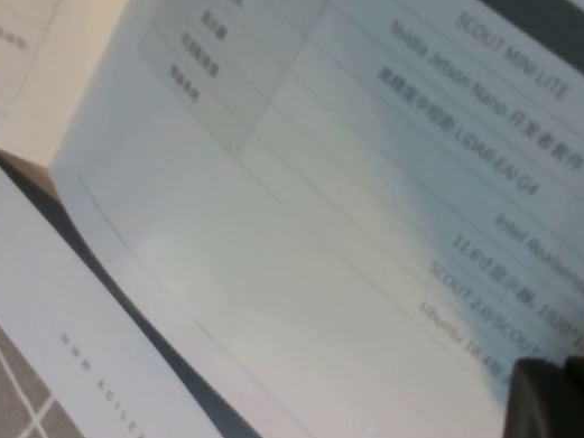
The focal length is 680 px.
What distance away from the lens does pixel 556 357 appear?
0.120 m

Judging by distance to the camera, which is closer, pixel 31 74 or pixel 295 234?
pixel 295 234

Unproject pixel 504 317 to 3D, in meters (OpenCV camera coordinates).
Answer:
(0.039, 0.018, 0.124)

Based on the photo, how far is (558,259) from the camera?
11.8cm

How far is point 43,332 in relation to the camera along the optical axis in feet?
0.718

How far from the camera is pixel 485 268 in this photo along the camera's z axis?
12.5 centimetres

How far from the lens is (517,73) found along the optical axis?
0.387ft

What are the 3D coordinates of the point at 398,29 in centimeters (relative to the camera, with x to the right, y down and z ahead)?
(2.0, -3.5, 12.8)

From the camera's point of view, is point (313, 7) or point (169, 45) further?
point (169, 45)

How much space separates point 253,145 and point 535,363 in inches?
2.85

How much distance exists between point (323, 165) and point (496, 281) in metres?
0.041

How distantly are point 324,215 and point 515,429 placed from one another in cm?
5.4

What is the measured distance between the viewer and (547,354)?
121 millimetres

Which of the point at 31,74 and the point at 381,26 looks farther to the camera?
the point at 31,74

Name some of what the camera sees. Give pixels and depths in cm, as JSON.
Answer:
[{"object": "page", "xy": [302, 224], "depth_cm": 14.4}]

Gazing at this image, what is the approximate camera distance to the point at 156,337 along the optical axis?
0.631 feet

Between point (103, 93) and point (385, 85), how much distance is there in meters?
0.086

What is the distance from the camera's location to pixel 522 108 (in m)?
0.118
